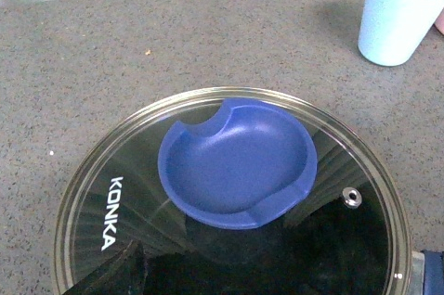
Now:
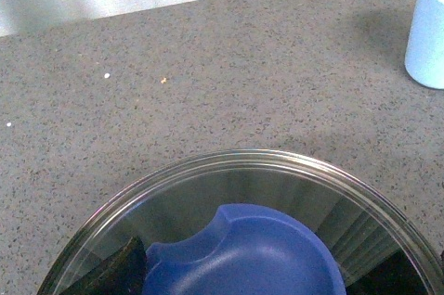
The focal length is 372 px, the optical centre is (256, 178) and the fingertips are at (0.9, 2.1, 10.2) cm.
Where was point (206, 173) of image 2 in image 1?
[202, 105]
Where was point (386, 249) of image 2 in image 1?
[341, 160]
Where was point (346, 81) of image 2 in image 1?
[310, 57]
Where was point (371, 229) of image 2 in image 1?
[330, 147]
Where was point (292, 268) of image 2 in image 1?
[277, 137]
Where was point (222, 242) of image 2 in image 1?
[227, 123]
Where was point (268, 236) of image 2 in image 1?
[260, 118]
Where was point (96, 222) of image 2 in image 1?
[113, 136]
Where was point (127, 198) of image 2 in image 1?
[139, 120]
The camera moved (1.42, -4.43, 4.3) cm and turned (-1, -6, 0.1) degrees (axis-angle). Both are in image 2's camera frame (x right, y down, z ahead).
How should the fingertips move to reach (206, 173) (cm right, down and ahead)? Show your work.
Same point in image 1: (202, 105)
Lens distortion: small
Without the rotation = (202, 105) rotated by (1, 6, -0.1) degrees = (241, 99)
Parallax in y = 99 - 173 = -74 px
Pixels from centre = 99 - 178 = -79 px
Depth = (focal length × move down - pixels from centre × move ahead) / parallax = (372 × (-4.43) - (-79) × 4.3) / (-74) = (-1647.96 - (-339.7)) / (-74) = -1308.26 / (-74) = 17.7 cm
Right of the camera = (x - centre x) × depth / focal length = (206 - 256) × 17.7 / 372 = -2.4 cm
Down from the camera = (y - centre y) × depth / focal length = (173 - 178) × 17.7 / 372 = -0.2 cm
Offset = (right, down, depth) - fingertips = (-2.4, -0.2, 17.7) - (0.9, 2.1, 10.2) = (-3.3, -2.3, 7.5) cm
Between the fingers? no
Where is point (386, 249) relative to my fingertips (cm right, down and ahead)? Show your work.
Same point in image 1: (341, 160)
Lens distortion: small
Without the rotation = (341, 160) rotated by (1, 6, -0.1) degrees = (383, 153)
Parallax in y = 153 - 249 = -96 px
Pixels from centre = 153 - 178 = -25 px
Depth = (focal length × move down - pixels from centre × move ahead) / parallax = (372 × (-4.43) - (-25) × 4.3) / (-96) = (-1647.96 - (-107.5)) / (-96) = -1540.46 / (-96) = 16.0 cm
Right of the camera = (x - centre x) × depth / focal length = (386 - 256) × 16.0 / 372 = 5.6 cm
Down from the camera = (y - centre y) × depth / focal length = (249 - 178) × 16.0 / 372 = 3.1 cm
Offset = (right, down, depth) - fingertips = (5.6, 3.1, 16.0) - (0.9, 2.1, 10.2) = (4.7, 1.0, 5.8) cm
Between the fingers? no
